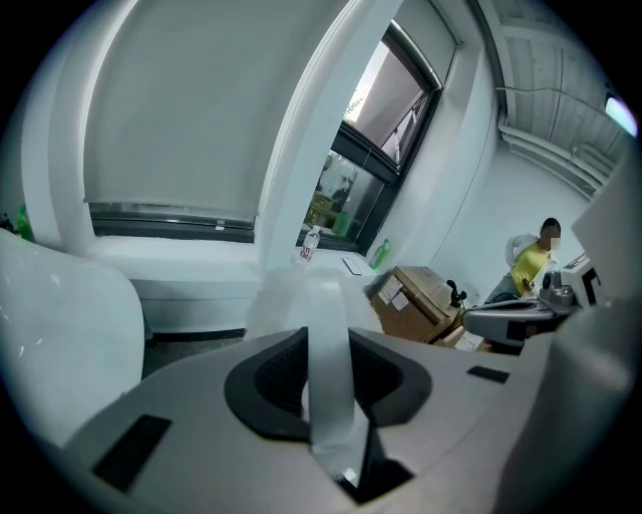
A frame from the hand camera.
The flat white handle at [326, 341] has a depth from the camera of 8.6 cm.
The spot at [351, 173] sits 91.2 cm from the camera.
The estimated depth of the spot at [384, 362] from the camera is 6.2 cm.
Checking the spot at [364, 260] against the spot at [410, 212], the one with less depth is the spot at [410, 212].
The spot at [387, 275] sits 108.2 cm from the camera.
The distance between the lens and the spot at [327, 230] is 113.1 cm.
